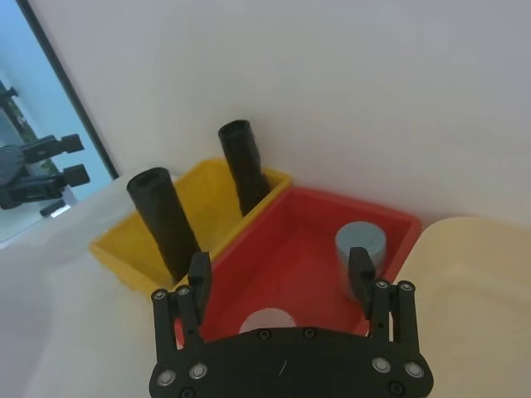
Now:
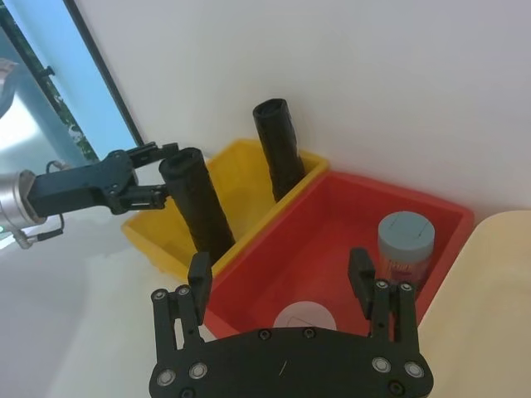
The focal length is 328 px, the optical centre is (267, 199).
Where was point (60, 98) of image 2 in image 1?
[24, 119]
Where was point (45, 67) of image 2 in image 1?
[7, 88]
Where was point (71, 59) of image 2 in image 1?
[36, 80]
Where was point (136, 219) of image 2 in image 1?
[104, 238]
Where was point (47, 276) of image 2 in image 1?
[9, 301]
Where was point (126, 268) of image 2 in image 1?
[94, 288]
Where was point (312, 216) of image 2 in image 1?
[277, 230]
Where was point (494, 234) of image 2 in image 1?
[437, 239]
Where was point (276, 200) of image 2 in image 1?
[243, 214]
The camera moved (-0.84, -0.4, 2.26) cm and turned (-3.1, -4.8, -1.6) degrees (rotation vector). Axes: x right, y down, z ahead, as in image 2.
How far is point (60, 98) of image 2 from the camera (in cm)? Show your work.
Same point in image 1: (24, 119)
Lens distortion: small
Corrected for the turn = (24, 119) rotated by (3.1, 4.8, 1.6) degrees = (63, 99)
Disparity in x = 63 − 60 = 3 px, too small to triangulate
Depth ≈ 131.4 cm
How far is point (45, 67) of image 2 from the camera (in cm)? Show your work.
Same point in image 1: (7, 88)
Lens distortion: small
Corrected for the turn = (7, 88) rotated by (3.1, 4.8, 1.6) degrees = (48, 69)
Disparity in x = 48 − 45 = 3 px, too small to triangulate
Depth ≈ 124.3 cm
